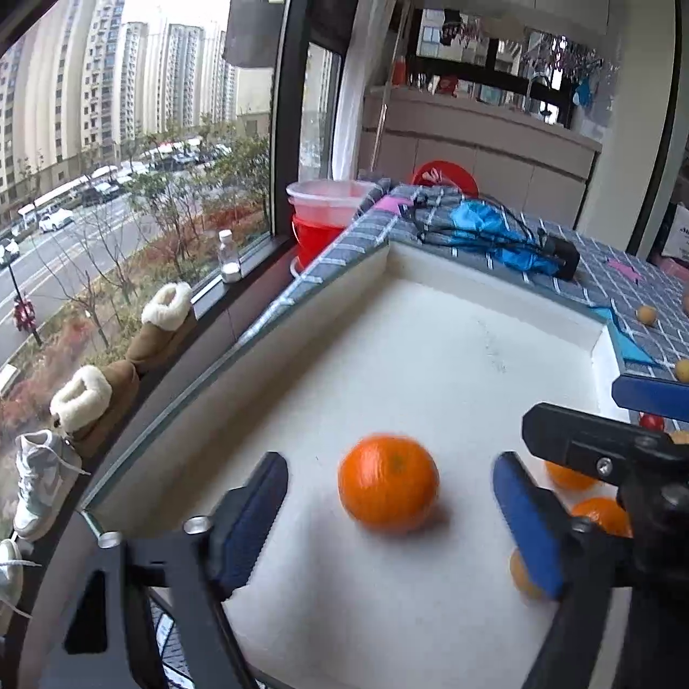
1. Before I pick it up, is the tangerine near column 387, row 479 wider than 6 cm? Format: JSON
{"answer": false}
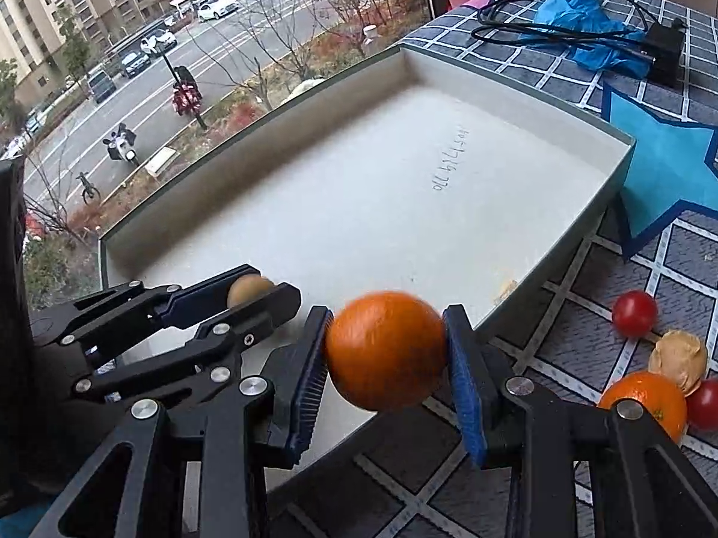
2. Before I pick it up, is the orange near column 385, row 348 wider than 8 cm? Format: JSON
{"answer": false}
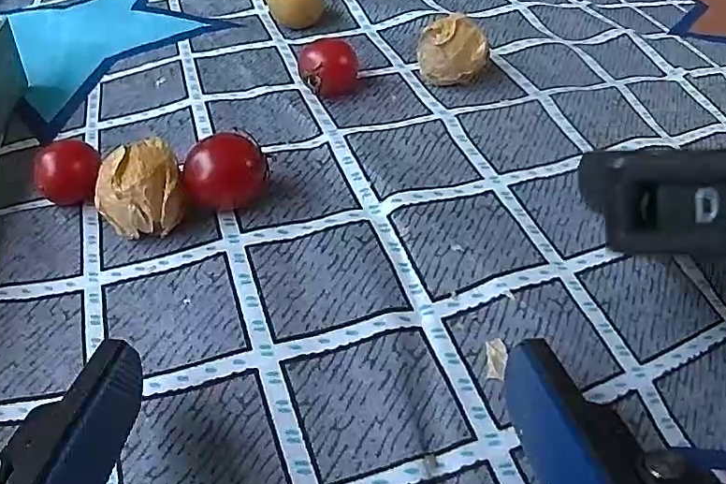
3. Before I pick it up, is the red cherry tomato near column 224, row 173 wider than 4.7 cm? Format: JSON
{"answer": false}
